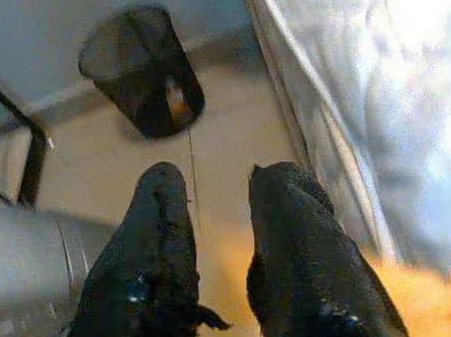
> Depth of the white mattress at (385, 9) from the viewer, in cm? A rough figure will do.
20 centimeters
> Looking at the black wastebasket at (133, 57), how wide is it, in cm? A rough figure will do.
21 centimeters
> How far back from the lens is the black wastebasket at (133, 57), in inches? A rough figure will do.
38 inches
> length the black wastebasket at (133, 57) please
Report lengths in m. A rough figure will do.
0.33 meters
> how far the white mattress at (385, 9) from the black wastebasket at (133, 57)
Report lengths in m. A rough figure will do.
0.80 meters
